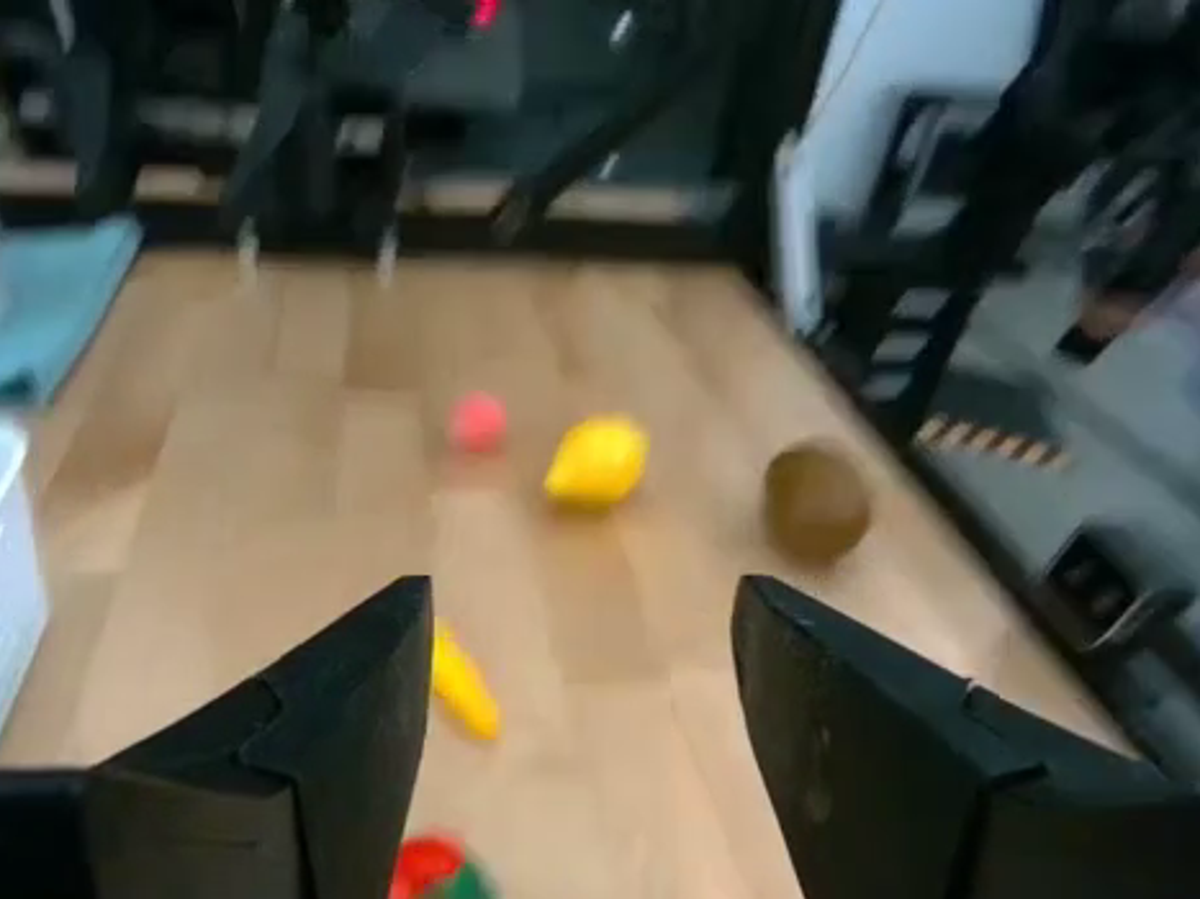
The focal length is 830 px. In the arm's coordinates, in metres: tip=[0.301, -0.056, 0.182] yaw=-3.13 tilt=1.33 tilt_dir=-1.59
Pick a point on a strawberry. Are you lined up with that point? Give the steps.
Strawberry: at (432, 882)
Going straight down, the gripper lands: below the image
Error right in the image ~ -0.018 m
Error up in the image ~ 0.044 m
Image right, in the arm's axes = (cos(yaw), sin(yaw)) = (cos(-3.13), sin(-3.13)) = (-1.000, -0.012)
Image up, in the arm's axes = (-sin(yaw), cos(yaw)) = (0.012, -1.000)
Move = error right * image right + error up * image up = -0.018 * (-1.000, -0.012) + 0.044 * (0.012, -1.000) = (0.019, -0.044) m
Target = tip + move = (0.301, -0.056) + (0.019, -0.044) = (0.320, -0.100) m
Distance to move = sqrt(0.019**2 + (-0.044)**2) = 0.048 m
Lined up (within 0.02 m)? 0.048 >= 0.02, so no
